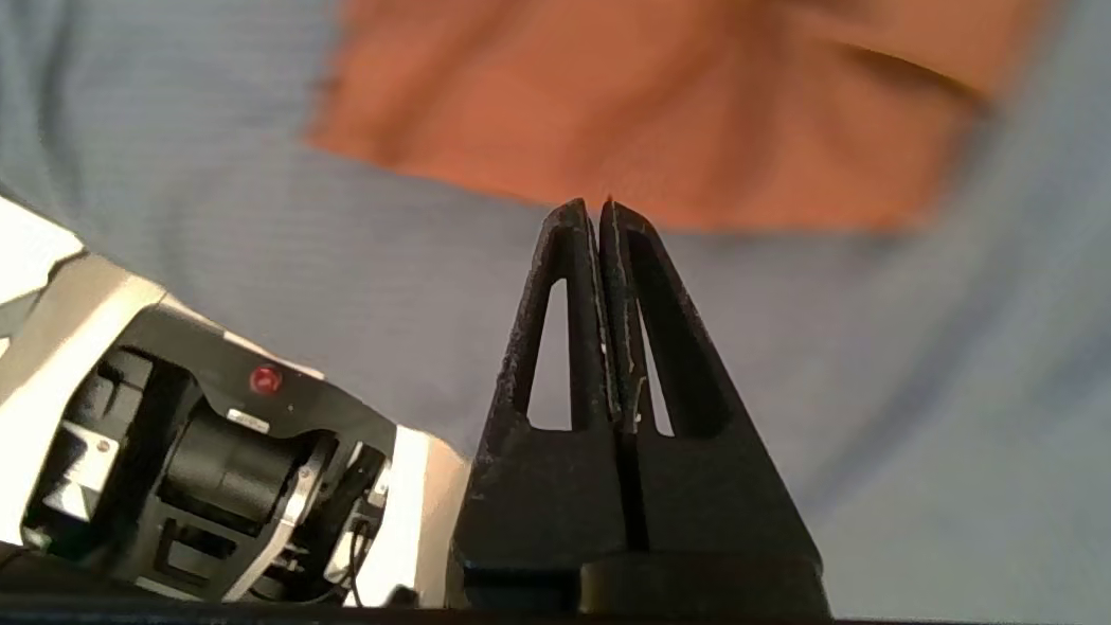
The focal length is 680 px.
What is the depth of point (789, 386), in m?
0.298
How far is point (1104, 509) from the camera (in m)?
0.303
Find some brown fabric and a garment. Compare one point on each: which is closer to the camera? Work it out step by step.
Brown fabric: at (708, 40), depth ~ 24.2 cm
Garment: at (95, 1), depth ~ 26.9 cm
Depths: 24.2 < 26.9
Closer to the camera: brown fabric
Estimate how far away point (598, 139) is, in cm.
24.6
